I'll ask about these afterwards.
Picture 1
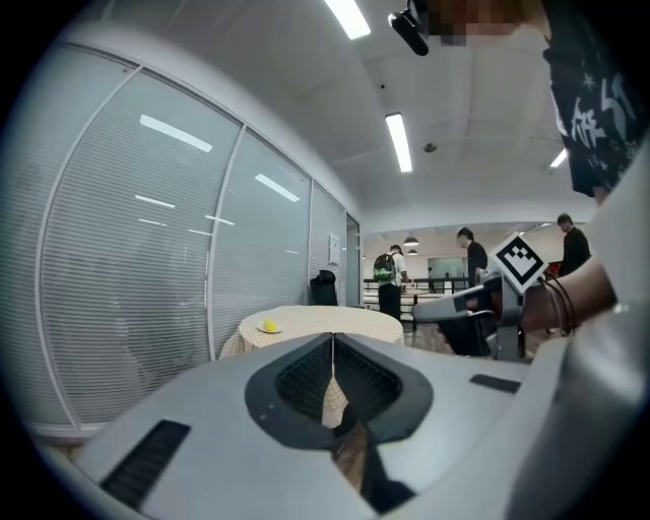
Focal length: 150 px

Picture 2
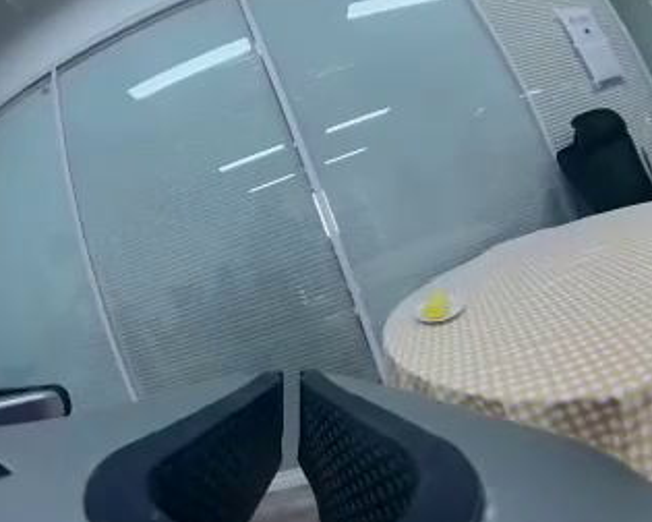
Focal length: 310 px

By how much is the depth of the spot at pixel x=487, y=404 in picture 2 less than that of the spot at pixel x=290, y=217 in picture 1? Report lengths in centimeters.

122 cm

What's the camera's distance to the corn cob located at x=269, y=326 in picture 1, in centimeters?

71 cm

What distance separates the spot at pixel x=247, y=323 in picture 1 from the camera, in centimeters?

79 cm

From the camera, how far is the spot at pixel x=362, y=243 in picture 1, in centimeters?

361 cm

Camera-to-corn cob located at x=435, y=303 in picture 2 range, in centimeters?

77 cm

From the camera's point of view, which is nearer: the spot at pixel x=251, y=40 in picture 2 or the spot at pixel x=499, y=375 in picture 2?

the spot at pixel x=499, y=375 in picture 2

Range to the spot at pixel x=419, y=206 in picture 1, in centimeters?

305 cm

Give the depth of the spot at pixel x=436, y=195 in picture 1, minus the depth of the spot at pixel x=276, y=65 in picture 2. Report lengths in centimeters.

168 cm

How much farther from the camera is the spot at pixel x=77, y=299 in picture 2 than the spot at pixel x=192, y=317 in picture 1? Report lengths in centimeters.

44 cm

